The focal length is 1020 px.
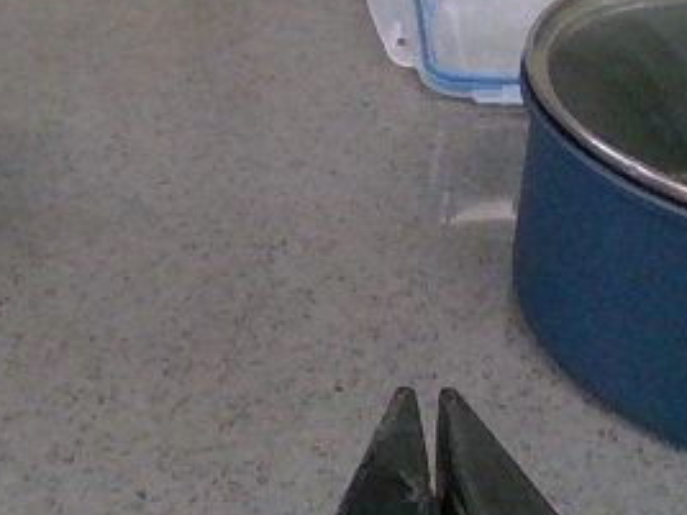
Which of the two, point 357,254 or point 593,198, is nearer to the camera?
point 593,198

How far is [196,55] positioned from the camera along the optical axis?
0.512m

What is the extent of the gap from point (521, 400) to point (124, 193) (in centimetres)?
18.2

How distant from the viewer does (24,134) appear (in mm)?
444

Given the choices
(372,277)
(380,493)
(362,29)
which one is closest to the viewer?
(380,493)

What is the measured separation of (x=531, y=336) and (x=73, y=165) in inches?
8.07

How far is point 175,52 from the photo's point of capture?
1.688ft

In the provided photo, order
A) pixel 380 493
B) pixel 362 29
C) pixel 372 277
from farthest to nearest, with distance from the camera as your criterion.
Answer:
pixel 362 29 → pixel 372 277 → pixel 380 493

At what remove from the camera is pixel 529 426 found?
308mm

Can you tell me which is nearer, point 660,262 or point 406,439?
point 406,439

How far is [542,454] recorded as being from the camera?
0.985 feet

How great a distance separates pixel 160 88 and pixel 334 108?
8.6 centimetres

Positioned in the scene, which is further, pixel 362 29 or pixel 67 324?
pixel 362 29

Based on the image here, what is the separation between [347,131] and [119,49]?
145mm

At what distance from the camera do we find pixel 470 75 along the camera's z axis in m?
0.466

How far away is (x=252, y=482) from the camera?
0.290m

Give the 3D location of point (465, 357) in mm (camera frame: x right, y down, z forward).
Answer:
(39, 32, 333)

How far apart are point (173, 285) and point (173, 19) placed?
0.236 m

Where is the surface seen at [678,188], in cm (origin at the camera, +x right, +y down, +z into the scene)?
(8.2, -1.7, 25.1)

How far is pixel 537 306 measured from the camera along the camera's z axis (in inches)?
12.92

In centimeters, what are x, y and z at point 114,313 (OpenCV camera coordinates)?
(-7.8, 1.9, 34.8)

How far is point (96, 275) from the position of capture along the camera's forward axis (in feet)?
1.196

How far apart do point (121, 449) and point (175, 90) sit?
8.94 inches
